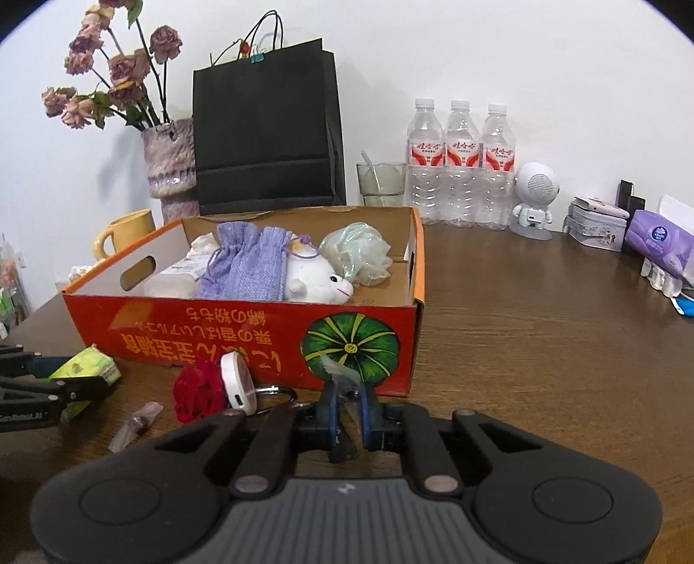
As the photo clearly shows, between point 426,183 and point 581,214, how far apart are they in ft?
0.98

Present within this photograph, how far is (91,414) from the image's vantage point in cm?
18.7

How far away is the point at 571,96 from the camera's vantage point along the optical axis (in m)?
0.39

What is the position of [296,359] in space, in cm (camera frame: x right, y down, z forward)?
(-3.3, 2.9, 19.9)

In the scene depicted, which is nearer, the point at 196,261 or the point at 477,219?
the point at 196,261

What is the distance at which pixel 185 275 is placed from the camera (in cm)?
29.1

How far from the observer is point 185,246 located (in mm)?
421

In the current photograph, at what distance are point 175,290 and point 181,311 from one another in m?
0.11

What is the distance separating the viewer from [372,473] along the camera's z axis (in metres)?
0.16

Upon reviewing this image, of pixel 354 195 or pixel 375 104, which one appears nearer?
pixel 375 104

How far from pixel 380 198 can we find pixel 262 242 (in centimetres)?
30.2

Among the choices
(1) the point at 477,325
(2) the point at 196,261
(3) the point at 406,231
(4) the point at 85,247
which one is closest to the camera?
(1) the point at 477,325

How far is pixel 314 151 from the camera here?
44.7cm

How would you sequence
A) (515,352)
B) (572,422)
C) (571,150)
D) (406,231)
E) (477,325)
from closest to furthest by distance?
1. (572,422)
2. (515,352)
3. (477,325)
4. (406,231)
5. (571,150)

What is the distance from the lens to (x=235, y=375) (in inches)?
6.77

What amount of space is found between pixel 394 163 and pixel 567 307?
393 millimetres

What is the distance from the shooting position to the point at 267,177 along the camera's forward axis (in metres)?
0.48

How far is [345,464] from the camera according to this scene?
164 mm

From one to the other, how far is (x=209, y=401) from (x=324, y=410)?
0.10 metres

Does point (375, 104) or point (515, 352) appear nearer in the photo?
point (515, 352)

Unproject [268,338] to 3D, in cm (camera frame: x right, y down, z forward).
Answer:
(-4.9, 1.6, 19.4)

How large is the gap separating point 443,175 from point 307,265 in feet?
1.14

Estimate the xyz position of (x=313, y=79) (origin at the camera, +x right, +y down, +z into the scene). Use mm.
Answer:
(-52, -348, 388)
